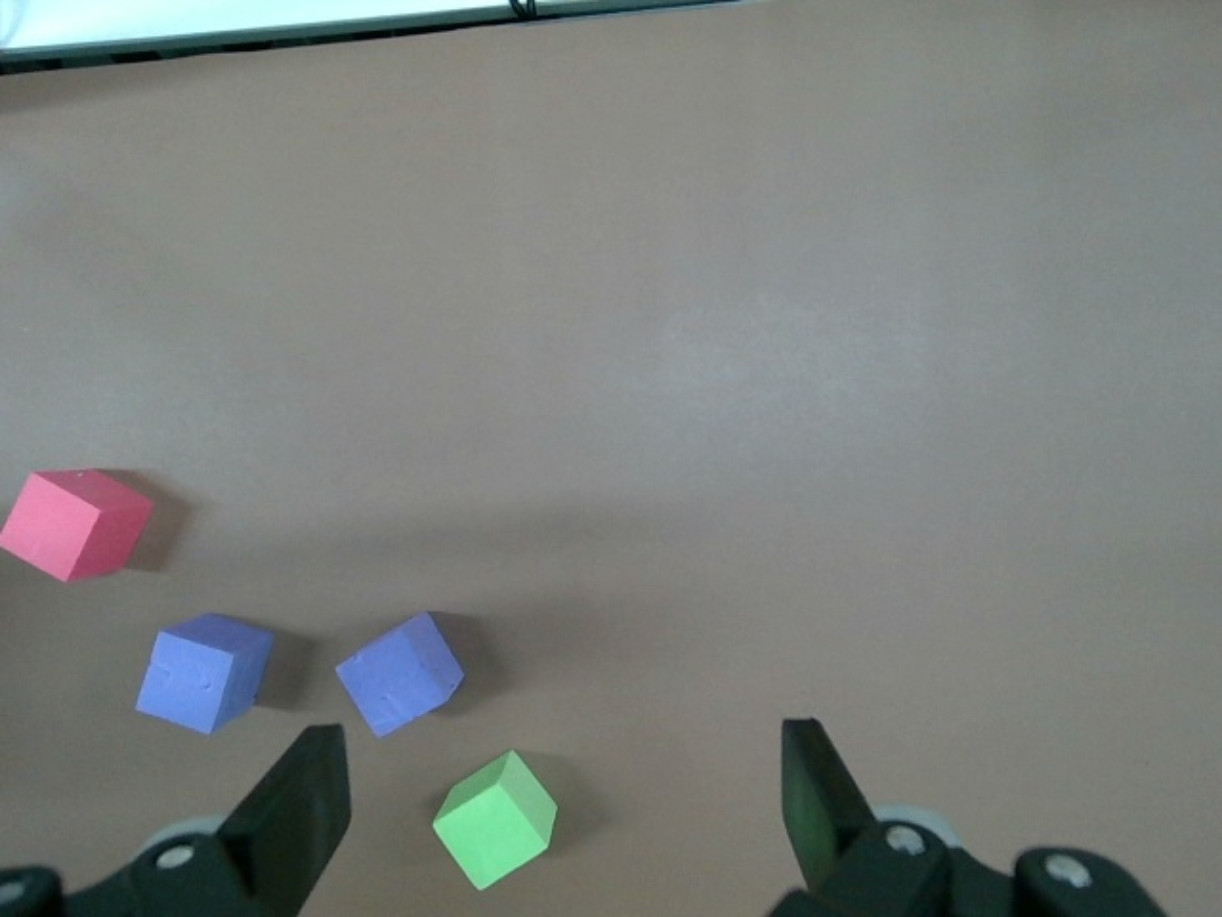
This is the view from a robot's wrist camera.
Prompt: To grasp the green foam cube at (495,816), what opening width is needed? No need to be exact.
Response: 0.08 meters

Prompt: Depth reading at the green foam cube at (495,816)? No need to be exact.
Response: 0.52 meters

